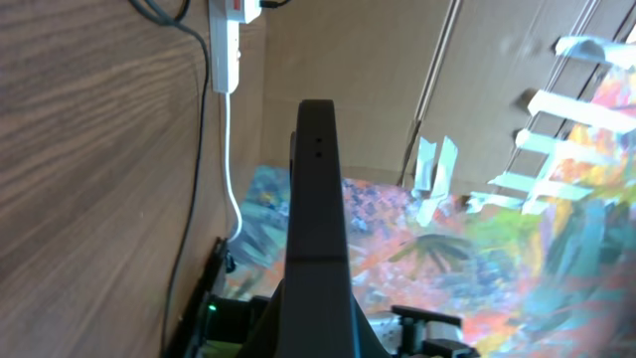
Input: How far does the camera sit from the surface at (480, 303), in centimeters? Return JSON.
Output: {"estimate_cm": 128.0}
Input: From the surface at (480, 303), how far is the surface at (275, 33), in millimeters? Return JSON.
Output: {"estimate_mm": 1238}
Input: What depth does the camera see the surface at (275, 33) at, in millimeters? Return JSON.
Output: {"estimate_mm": 787}
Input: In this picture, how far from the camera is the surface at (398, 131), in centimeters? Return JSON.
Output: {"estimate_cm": 91.4}
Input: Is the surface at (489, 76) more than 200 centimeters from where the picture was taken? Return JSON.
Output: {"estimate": false}
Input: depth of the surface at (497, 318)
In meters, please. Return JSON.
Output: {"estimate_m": 1.317}
